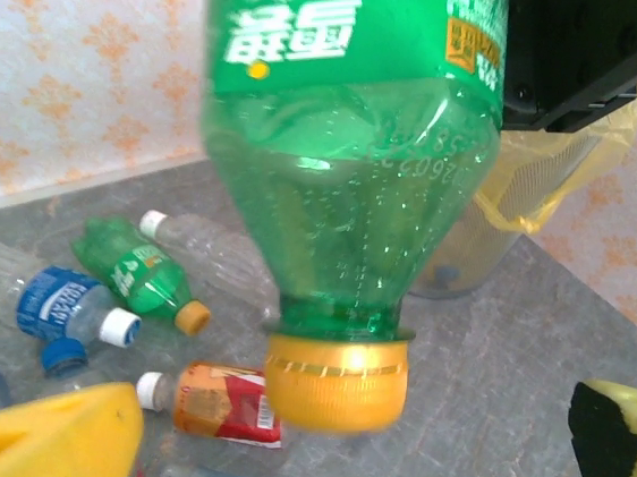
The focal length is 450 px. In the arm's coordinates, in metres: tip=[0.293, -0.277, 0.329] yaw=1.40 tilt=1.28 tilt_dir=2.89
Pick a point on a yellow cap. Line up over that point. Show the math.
Yellow cap: at (325, 386)
Where the gripper would land: (352, 406)
Error right in the image: about -0.008 m
Error up in the image: about -0.004 m
Image right, in the arm's axes = (cos(yaw), sin(yaw)) = (cos(1.40), sin(1.40)) = (0.170, 0.985)
Image up, in the arm's axes = (-sin(yaw), cos(yaw)) = (-0.985, 0.170)
Move = error right * image right + error up * image up = -0.008 * (0.170, 0.985) + (-0.004) * (-0.985, 0.170) = (0.003, -0.009) m
New position = tip + move = (0.293, -0.277) + (0.003, -0.009) = (0.296, -0.286) m
Length of the move = sqrt(0.003^2 + (-0.009)^2) = 0.009 m
Lined up before moving (within 0.02 m)? 0.009 < 0.02, so yes
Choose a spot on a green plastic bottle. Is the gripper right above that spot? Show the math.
Green plastic bottle: at (139, 273)
Where the gripper would land: (352, 406)
Error right in the image: about -0.139 m
Error up in the image: about 0.235 m
Image right, in the arm's axes = (cos(yaw), sin(yaw)) = (cos(1.40), sin(1.40)) = (0.170, 0.985)
Image up, in the arm's axes = (-sin(yaw), cos(yaw)) = (-0.985, 0.170)
Move = error right * image right + error up * image up = -0.139 * (0.170, 0.985) + 0.235 * (-0.985, 0.170) = (-0.255, -0.097) m
New position = tip + move = (0.293, -0.277) + (-0.255, -0.097) = (0.038, -0.374) m
Length of the move = sqrt((-0.255)^2 + (-0.097)^2) = 0.273 m
Lined up (within 0.02 m)? 0.273 >= 0.02, so no
